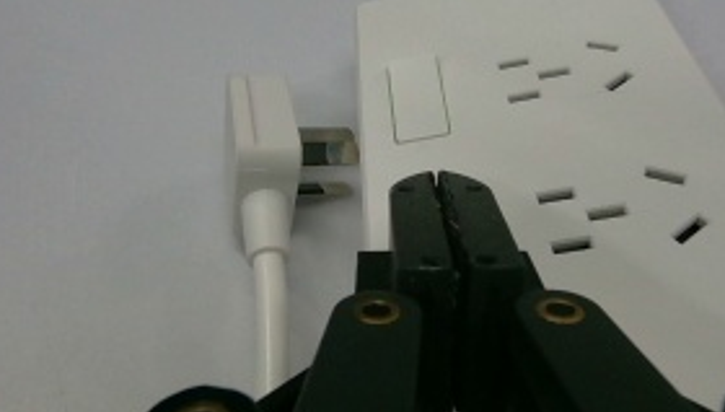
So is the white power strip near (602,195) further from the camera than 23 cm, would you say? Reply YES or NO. NO
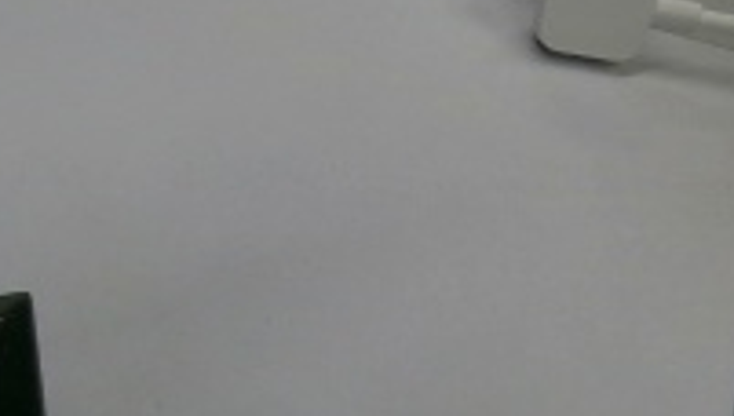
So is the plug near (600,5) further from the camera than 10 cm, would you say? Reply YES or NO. YES
